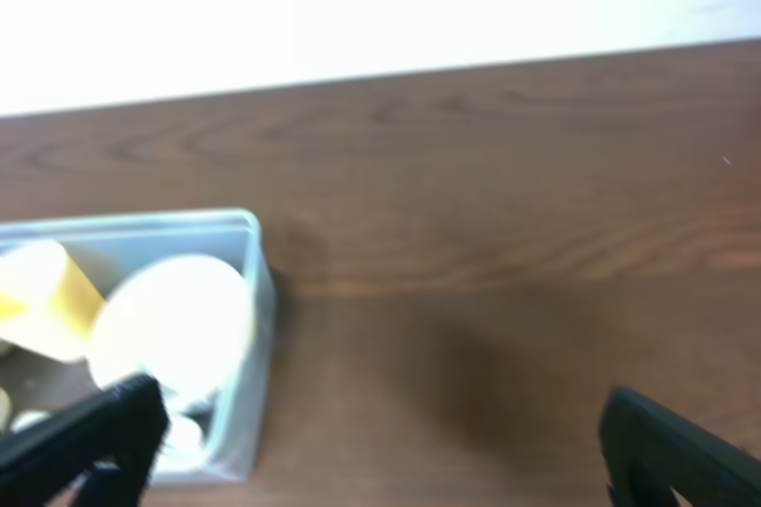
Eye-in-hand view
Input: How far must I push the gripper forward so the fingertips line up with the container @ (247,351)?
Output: roughly 7.2 inches
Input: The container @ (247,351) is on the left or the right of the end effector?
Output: left
